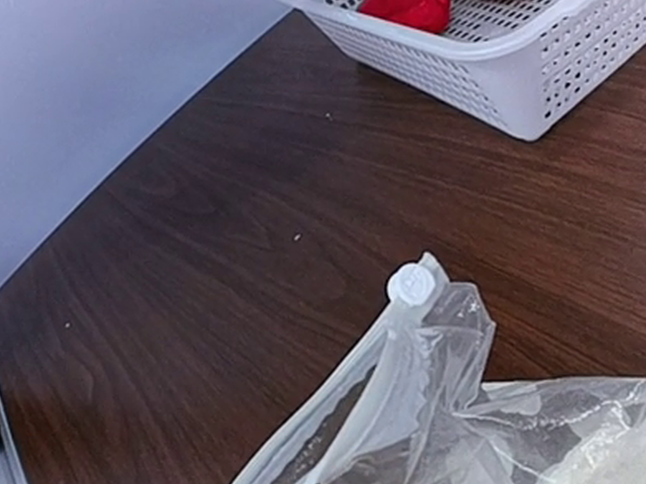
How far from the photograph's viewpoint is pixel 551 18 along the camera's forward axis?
27.0 centimetres

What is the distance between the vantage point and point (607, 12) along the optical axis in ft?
1.005

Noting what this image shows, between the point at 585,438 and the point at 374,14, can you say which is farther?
the point at 374,14

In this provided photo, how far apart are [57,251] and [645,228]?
1.941 ft

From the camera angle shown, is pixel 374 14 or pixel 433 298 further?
pixel 374 14

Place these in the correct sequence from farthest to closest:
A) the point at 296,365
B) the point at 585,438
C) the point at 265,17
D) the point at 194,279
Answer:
1. the point at 265,17
2. the point at 194,279
3. the point at 296,365
4. the point at 585,438

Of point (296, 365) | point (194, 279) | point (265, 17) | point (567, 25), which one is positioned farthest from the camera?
point (265, 17)

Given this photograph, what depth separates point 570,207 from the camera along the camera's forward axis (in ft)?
1.044

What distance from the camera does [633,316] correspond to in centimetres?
25.5

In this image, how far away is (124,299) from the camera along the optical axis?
0.475 m

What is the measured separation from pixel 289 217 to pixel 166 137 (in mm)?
295

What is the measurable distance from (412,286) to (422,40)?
0.591ft

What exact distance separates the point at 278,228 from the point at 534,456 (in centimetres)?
28.2

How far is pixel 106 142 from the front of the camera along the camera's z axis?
28.19 inches

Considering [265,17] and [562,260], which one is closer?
[562,260]

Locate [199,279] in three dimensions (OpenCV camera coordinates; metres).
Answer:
(-0.100, 0.031, 0.444)

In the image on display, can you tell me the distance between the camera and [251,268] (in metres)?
0.423

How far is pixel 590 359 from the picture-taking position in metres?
0.253

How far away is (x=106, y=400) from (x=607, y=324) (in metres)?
0.350

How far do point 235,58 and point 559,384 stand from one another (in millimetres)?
637

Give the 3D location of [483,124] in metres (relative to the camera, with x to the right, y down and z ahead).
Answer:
(0.121, -0.087, 0.405)

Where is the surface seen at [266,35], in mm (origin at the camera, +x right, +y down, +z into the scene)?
(-76, -285, 737)

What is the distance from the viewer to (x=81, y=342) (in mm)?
463
